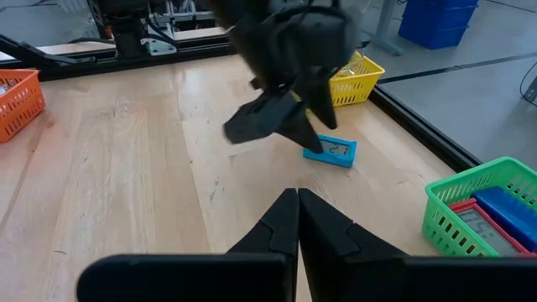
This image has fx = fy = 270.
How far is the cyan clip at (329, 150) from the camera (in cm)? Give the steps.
True size ≈ 3.4 cm
Edges: (327, 163), (332, 137)
Apparent size = √((332 - 327)² + (163 - 137)²) = 26 px
Distance = focal length · true size / apparent size = 270 · 3.4 / 26 = 35.3 cm
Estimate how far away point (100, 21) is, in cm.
47.6
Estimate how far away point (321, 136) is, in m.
0.352
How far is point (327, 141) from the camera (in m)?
0.348
